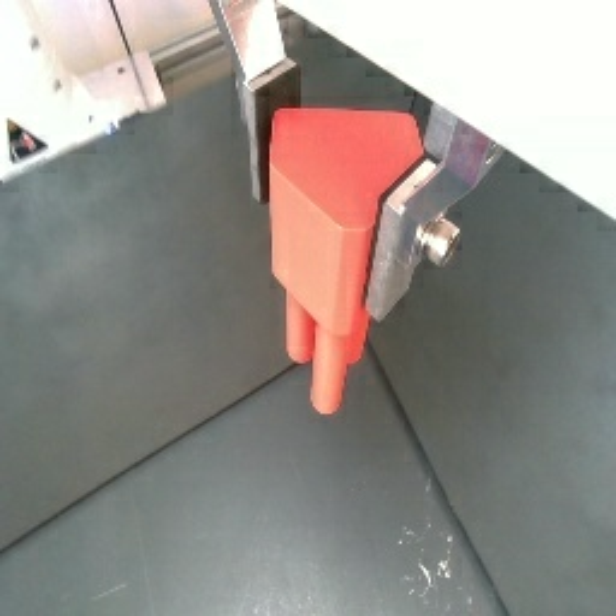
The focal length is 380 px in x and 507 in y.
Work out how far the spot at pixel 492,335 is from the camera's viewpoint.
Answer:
Maybe 11.8 in.
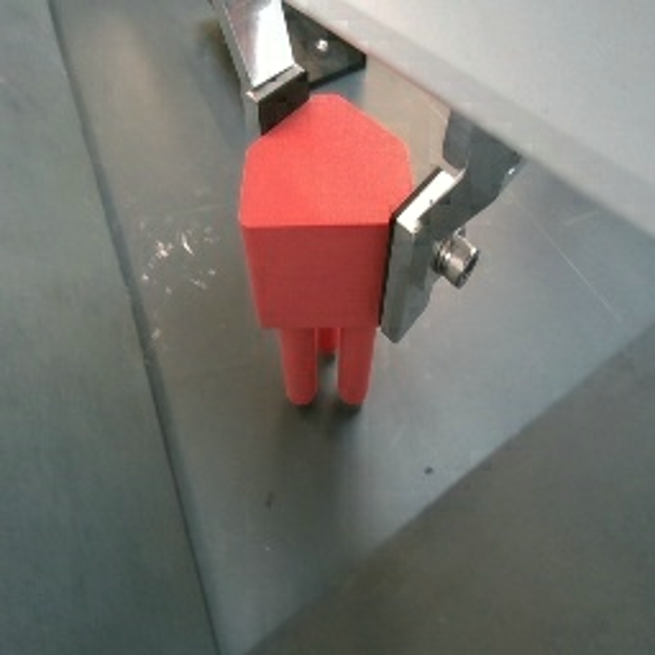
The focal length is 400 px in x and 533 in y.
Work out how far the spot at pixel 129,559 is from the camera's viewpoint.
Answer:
Maybe 6.0 in.
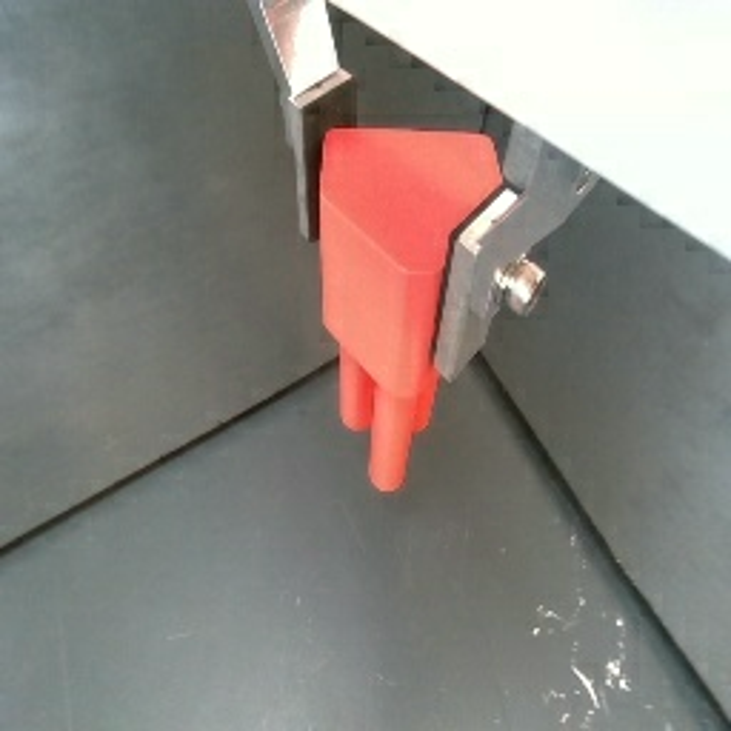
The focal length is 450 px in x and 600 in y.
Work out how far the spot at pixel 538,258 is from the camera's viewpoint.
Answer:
Maybe 10.2 in.
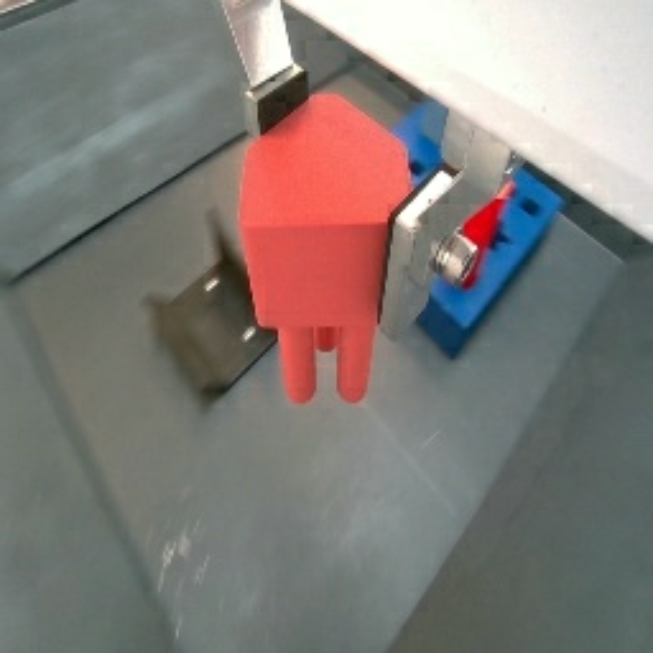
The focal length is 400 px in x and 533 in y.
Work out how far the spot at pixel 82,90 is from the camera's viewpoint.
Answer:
Maybe 20.8 in.
